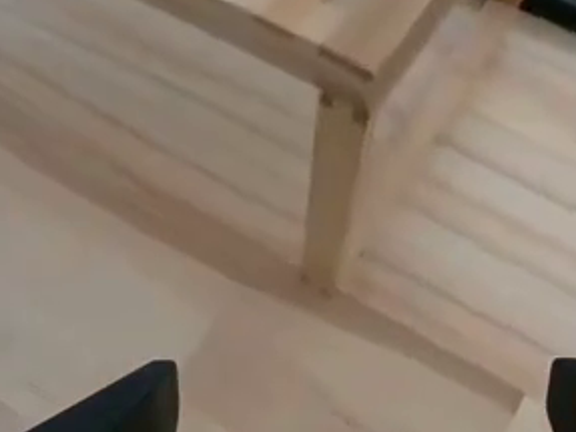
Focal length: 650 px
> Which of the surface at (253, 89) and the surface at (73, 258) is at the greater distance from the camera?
the surface at (253, 89)
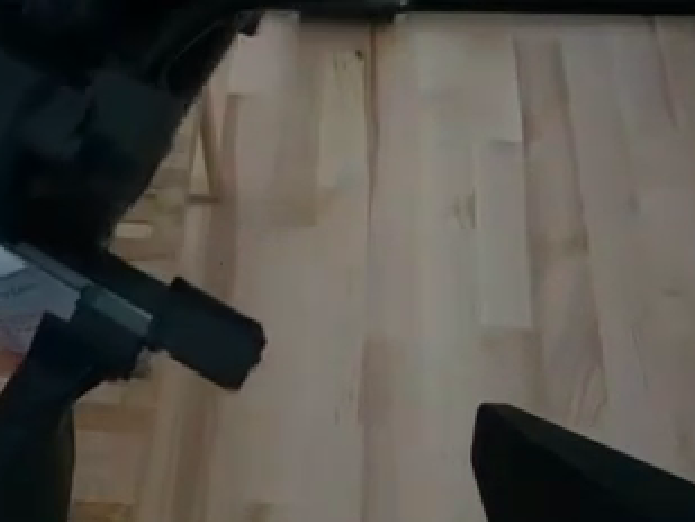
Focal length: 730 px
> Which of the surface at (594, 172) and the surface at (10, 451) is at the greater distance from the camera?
the surface at (594, 172)
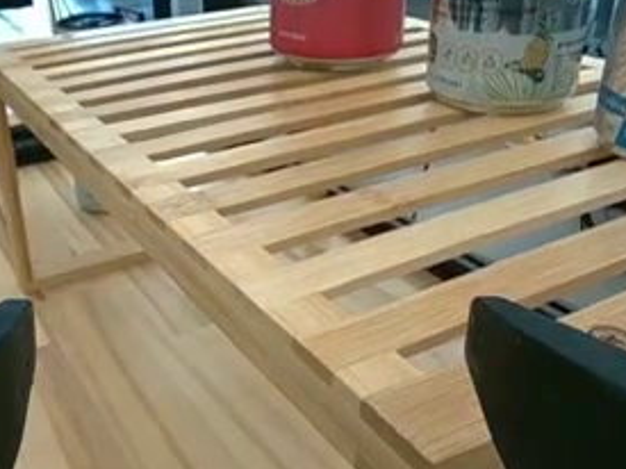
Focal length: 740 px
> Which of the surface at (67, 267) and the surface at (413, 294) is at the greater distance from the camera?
the surface at (67, 267)
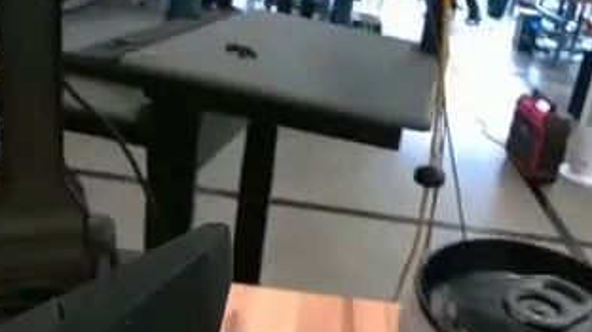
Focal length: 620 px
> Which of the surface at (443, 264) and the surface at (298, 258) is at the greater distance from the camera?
the surface at (298, 258)
